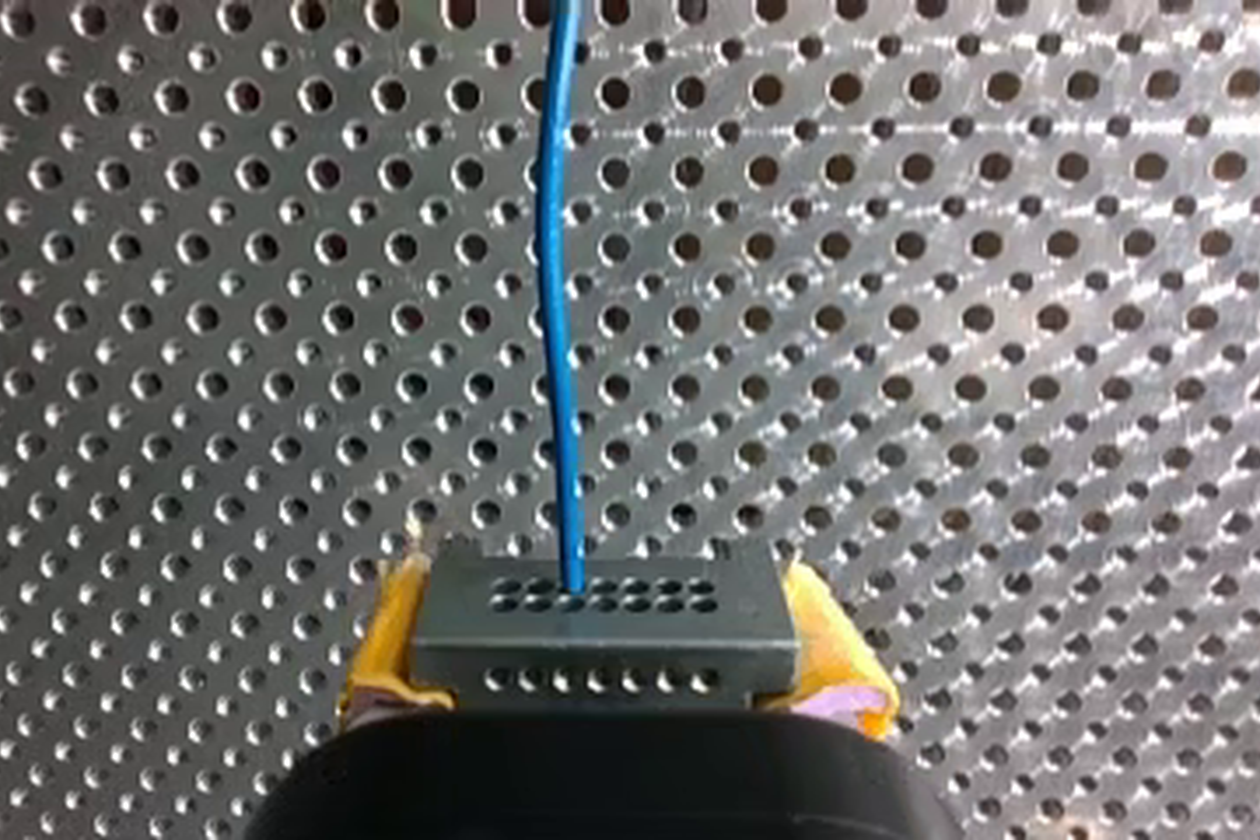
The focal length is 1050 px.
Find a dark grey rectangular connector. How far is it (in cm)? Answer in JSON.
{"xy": [673, 635], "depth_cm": 10.8}
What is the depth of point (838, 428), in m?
0.31
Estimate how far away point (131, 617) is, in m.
0.35
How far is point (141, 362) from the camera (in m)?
0.32
